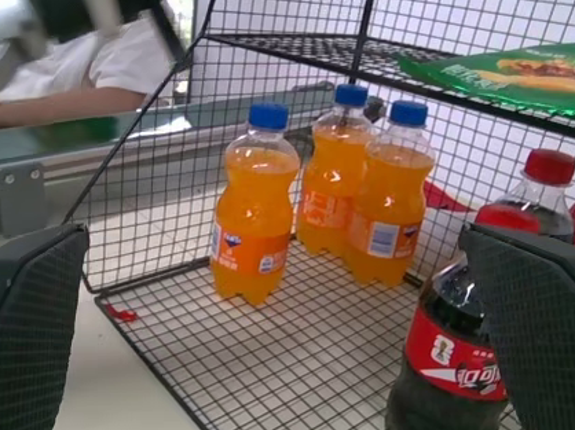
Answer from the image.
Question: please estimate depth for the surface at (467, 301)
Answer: Around 29 cm

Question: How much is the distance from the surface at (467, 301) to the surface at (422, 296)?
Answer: Around 3 cm

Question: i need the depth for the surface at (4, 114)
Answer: Around 87 cm

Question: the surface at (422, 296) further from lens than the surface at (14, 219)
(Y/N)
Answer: N

